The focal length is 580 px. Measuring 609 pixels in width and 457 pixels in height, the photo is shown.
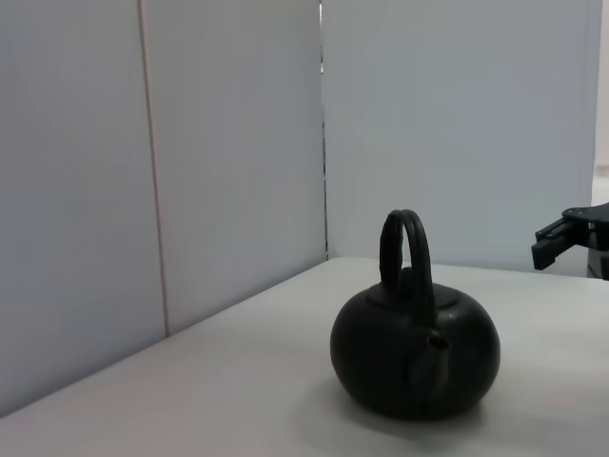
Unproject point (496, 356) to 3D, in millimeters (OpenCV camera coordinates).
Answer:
(149, 95, 440)

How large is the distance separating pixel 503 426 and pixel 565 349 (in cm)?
17.0

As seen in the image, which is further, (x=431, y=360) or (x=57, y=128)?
(x=57, y=128)

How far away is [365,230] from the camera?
955 millimetres

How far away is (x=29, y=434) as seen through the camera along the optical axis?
45.7 centimetres

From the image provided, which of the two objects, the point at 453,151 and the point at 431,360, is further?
the point at 453,151

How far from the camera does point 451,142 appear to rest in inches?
33.90

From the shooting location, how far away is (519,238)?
847 millimetres

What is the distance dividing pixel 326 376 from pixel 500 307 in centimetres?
26.9

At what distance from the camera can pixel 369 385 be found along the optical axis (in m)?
0.44

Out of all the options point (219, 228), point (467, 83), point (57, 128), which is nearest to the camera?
point (57, 128)

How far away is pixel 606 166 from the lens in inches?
86.53

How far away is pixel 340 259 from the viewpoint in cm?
97.1

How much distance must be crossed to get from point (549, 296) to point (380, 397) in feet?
1.27

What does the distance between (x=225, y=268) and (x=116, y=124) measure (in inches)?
9.61

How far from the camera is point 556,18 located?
766 mm

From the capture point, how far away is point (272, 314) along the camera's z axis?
71.2 centimetres

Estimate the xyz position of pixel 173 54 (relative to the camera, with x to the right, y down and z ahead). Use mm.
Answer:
(-135, -192, 635)

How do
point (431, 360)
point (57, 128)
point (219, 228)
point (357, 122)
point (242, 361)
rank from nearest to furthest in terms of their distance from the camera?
point (431, 360) → point (57, 128) → point (242, 361) → point (219, 228) → point (357, 122)

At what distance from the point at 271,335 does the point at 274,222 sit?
0.759 feet

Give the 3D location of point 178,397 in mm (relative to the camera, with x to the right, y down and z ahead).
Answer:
(-104, 145, 506)

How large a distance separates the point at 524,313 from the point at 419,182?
29.4 centimetres

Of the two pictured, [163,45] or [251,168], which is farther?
[251,168]
